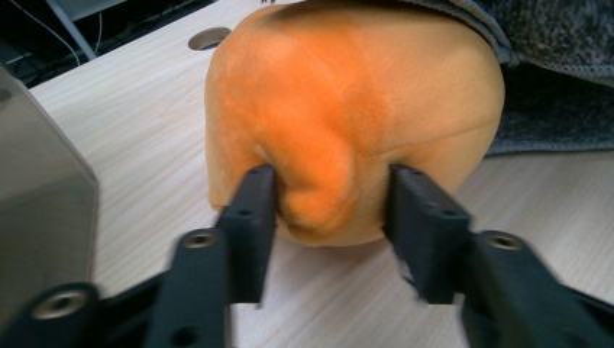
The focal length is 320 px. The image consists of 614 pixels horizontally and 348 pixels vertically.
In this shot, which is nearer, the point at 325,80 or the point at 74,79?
the point at 325,80

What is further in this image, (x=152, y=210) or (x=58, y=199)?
(x=152, y=210)

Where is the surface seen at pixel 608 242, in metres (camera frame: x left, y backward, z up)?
(-0.144, -0.149, -0.033)

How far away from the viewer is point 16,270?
0.429ft

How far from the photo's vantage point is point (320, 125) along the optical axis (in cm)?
10.6

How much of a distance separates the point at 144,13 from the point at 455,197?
2.427 m

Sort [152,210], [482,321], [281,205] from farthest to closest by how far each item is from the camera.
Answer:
[152,210] → [281,205] → [482,321]

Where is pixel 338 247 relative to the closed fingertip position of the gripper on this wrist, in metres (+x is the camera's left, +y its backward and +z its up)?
(-0.007, -0.053, -0.031)

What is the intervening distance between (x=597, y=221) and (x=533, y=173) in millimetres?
36

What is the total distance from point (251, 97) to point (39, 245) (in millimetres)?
128

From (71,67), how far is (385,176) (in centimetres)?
219.4

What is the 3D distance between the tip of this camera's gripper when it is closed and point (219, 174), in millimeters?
45

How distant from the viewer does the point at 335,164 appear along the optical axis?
0.105m

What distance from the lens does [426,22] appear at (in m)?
0.113

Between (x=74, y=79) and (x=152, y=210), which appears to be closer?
(x=152, y=210)

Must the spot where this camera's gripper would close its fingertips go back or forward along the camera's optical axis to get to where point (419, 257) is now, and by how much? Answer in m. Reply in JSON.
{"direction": "back", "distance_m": 0.034}

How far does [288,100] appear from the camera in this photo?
10.8 cm

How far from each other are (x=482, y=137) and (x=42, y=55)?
2.303 metres

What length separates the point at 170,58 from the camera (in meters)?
0.329

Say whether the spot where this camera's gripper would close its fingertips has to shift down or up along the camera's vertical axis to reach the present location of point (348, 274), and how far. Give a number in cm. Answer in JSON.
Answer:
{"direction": "down", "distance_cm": 4.3}

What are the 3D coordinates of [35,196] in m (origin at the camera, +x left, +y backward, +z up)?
(0.135, -0.154, -0.011)

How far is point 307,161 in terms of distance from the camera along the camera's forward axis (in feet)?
0.349

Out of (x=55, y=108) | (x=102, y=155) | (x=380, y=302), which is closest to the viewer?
(x=380, y=302)

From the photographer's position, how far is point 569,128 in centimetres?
18.9

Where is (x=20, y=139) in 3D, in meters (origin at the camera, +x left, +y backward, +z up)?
(0.144, -0.157, 0.017)

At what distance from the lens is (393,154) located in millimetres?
94

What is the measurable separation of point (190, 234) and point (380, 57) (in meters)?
0.082
